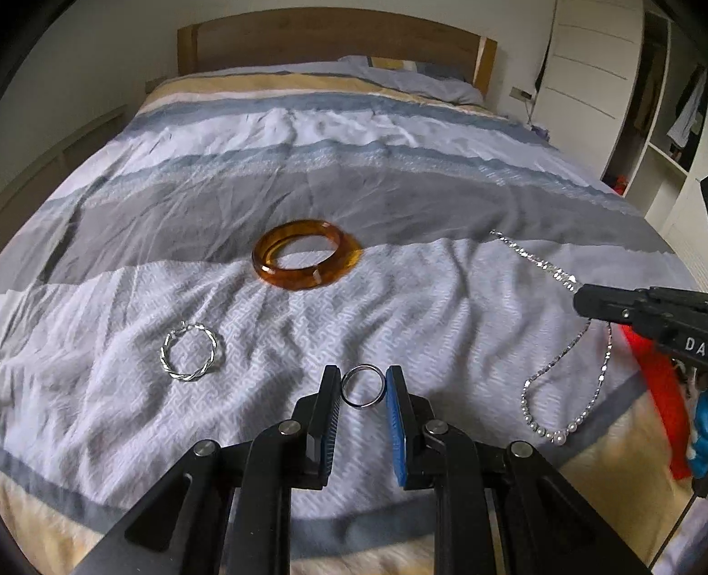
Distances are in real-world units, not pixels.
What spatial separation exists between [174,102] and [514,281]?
117.8 cm

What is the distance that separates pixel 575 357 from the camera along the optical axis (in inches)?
6.28

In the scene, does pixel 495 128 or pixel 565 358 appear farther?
pixel 495 128

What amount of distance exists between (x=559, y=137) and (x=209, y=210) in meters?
2.061

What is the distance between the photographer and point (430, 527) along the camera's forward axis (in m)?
0.092

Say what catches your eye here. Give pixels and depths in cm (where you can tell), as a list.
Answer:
- amber bangle (307,255)
- wooden headboard (329,39)
- twisted silver hoop (190,353)
- plain silver ring (363,386)
- necklace (565,388)
- striped bedspread (311,175): 30.3 cm

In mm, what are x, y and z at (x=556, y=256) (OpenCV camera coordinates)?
(224, -38, 251)

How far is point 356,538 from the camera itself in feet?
0.289

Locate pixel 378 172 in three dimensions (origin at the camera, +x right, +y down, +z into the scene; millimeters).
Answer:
(28, -140, 320)

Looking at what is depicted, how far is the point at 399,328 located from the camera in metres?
0.167

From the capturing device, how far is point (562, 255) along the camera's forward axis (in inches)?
9.99

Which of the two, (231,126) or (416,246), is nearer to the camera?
(416,246)

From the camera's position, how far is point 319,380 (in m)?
0.141

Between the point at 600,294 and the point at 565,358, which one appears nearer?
the point at 600,294

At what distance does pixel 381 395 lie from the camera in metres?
0.137

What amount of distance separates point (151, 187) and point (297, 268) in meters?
0.273

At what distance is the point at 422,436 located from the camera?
73 millimetres

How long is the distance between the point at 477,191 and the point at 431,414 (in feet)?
1.065
